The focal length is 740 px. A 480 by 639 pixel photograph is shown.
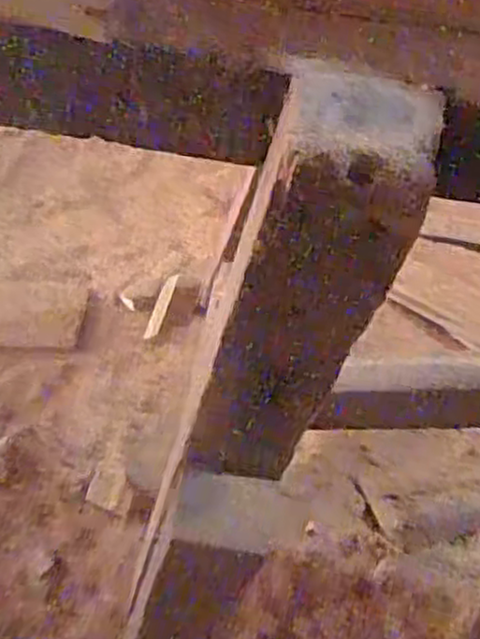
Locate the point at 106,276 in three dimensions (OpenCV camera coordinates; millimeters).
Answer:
(-219, -78, 1257)

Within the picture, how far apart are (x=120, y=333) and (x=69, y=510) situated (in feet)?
0.873

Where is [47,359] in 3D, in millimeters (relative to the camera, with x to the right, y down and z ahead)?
(-284, 53, 1160)

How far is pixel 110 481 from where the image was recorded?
3.536 ft

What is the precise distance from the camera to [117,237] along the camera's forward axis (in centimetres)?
131.0

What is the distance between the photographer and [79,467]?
43.06 inches

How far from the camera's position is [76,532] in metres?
1.042

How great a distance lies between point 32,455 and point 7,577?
0.520 feet

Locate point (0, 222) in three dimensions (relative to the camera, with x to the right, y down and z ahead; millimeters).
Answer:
(-427, -181, 1366)

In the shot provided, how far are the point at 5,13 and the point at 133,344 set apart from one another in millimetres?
843

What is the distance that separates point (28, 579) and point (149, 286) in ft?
1.472

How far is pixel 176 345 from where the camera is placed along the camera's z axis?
1.162 metres

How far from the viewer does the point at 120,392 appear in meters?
1.146

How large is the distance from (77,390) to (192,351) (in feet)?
0.576

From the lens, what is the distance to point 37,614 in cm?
99.4

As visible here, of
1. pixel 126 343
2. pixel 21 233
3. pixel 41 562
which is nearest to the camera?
pixel 41 562

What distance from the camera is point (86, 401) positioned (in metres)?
1.141

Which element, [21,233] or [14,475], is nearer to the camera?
[14,475]

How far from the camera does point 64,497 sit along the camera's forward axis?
1074 mm

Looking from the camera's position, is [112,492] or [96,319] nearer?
[112,492]

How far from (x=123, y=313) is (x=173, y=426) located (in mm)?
208

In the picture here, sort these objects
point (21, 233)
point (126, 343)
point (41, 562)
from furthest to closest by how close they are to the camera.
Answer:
point (21, 233), point (126, 343), point (41, 562)
